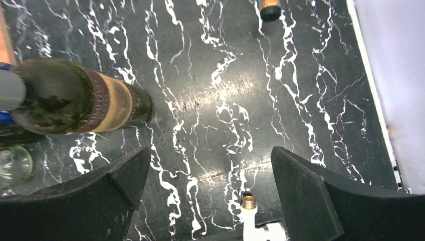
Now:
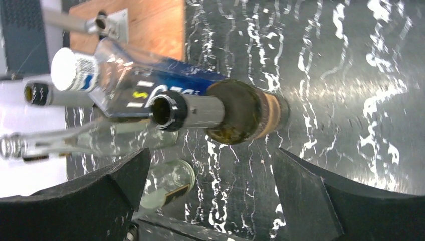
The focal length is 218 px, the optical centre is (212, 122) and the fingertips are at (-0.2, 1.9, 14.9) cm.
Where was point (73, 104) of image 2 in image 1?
out of view
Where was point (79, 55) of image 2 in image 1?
out of view
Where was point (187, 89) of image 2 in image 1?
out of view
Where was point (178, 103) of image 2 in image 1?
out of view
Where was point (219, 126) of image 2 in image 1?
[30, 108]
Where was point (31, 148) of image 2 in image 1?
out of view
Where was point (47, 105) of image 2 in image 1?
out of view
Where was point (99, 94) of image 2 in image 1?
out of view
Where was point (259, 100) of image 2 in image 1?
[87, 75]
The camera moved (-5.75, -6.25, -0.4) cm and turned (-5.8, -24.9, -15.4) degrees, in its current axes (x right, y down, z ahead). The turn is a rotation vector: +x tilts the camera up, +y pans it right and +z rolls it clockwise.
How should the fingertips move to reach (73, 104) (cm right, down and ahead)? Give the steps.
In image 1: out of view, so can't triangulate
Depth ≈ 27.5 cm
Right of the camera ≈ -17.7 cm
Down from the camera ≈ -2.3 cm
From the fingertips = (right, down, depth) − fingertips = (-17.7, -2.3, 27.5) − (-0.2, 1.9, 14.9) = (-17.5, -4.2, 12.6) cm
Would the fingertips close on that exact spot? no
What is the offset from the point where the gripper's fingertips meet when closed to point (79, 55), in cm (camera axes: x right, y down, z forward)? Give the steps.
In image 1: out of view, so can't triangulate
Depth ≈ 17.1 cm
Right of the camera ≈ -10.6 cm
Down from the camera ≈ -5.3 cm
From the fingertips = (right, down, depth) − fingertips = (-10.6, -5.3, 17.1) − (-0.2, 1.9, 14.9) = (-10.4, -7.2, 2.2) cm
Would the fingertips close on that exact spot? no
